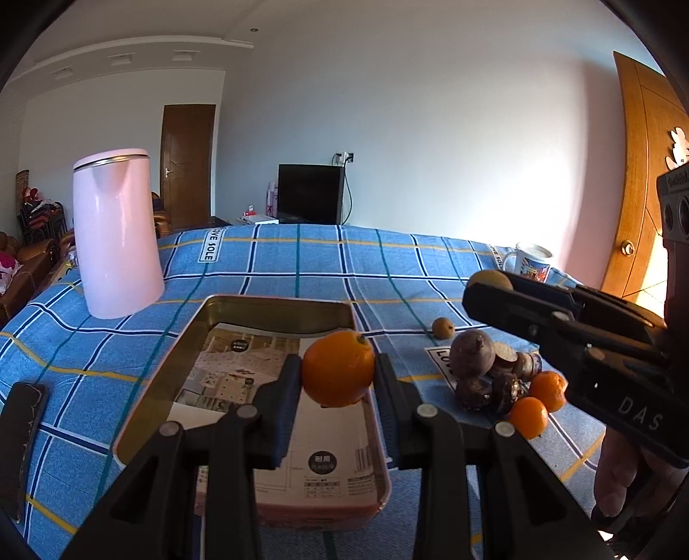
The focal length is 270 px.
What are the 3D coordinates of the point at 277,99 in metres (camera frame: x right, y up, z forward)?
(-0.603, 1.981, 2.079)

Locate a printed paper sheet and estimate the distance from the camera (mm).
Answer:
(241, 362), 231 mm

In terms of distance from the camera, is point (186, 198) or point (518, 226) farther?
point (186, 198)

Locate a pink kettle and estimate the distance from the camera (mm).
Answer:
[116, 233], 232 mm

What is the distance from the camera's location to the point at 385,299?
14.86 inches

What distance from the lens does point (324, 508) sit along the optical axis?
0.09 meters

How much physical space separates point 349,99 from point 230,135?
238.7cm

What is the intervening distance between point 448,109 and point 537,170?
1.875 ft

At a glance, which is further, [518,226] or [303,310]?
[518,226]

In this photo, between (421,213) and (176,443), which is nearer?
(176,443)

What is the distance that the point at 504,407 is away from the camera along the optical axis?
17.7 cm

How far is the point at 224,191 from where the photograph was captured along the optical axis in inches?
136.18

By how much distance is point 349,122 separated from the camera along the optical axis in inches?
61.79

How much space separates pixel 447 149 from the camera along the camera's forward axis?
1.17 m

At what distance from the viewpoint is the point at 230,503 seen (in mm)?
42

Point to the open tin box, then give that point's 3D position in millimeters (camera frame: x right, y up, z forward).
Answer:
(276,302), at (-61, -7, 259)

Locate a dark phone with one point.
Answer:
[20,435]

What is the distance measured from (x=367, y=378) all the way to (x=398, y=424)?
3.5 centimetres

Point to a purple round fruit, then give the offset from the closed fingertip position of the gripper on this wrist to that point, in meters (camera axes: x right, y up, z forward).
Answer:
[473,353], offset (0.127, -0.020, 0.088)

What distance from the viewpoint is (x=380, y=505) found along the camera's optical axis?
9.3cm

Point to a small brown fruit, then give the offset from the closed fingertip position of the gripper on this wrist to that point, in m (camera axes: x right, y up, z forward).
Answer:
(442, 328), offset (0.125, -0.004, 0.162)

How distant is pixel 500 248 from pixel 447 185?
837mm

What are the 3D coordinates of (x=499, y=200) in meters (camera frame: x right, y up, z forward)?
(0.798, 0.461, 1.054)
